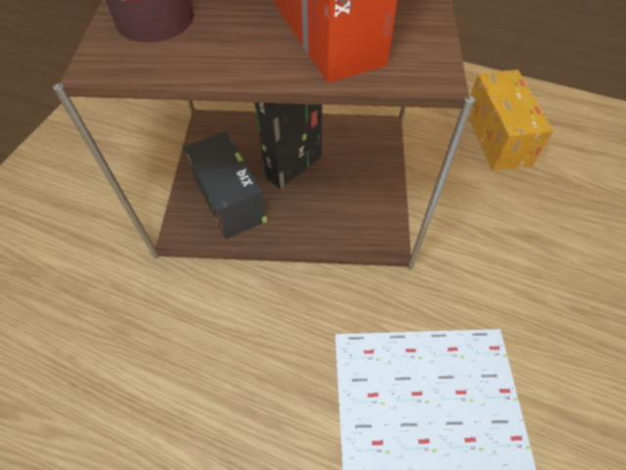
Operator: Looking at this photo, what's the depth of the spot at (365, 149)?
Robot: About 74.8 cm from the camera.
Operator: Looking at this photo, what's the depth of the box seen at (289, 139)?
Robot: About 64.1 cm from the camera.
Operator: Looking at this photo, what's the depth of the spot at (494, 202)?
Robot: About 70.3 cm from the camera.
Operator: Looking at this photo, what's the depth of the spot at (181, 249)?
Robot: About 65.1 cm from the camera.
